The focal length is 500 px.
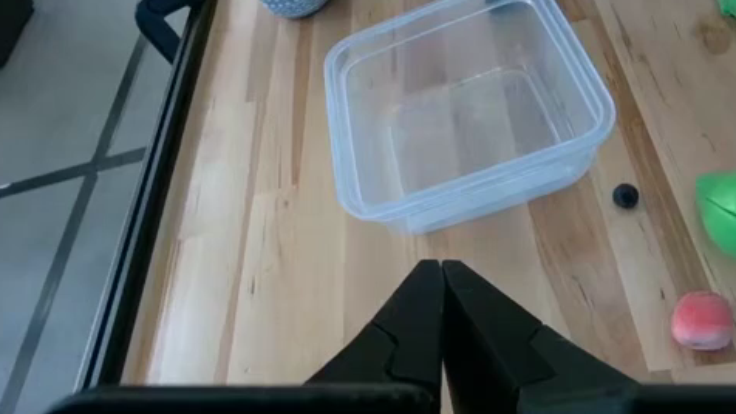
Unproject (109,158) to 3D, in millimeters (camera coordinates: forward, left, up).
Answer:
(2242, 1119, 212)

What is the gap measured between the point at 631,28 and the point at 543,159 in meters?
0.176

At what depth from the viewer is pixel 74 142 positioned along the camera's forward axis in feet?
7.937

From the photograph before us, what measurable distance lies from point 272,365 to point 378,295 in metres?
0.084

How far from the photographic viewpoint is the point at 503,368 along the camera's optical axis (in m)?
0.063

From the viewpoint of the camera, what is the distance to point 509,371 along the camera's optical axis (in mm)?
61

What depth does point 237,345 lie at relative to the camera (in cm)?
35.8

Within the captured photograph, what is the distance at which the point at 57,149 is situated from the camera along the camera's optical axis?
8.054 feet

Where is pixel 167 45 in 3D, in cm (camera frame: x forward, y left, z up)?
(63.1, 24.6, 20.0)

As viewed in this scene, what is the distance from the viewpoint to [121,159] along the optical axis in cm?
220.6

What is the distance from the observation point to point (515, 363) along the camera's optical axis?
6.2 centimetres

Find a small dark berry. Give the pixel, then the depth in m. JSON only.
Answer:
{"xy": [626, 195], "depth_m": 0.296}

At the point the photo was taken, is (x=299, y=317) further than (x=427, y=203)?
Yes

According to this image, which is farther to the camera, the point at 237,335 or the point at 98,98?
the point at 98,98

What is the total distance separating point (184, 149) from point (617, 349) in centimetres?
41.4

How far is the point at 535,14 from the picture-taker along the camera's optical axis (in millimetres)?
337

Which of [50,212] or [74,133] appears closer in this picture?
[50,212]

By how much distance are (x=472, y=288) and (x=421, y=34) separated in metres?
0.325
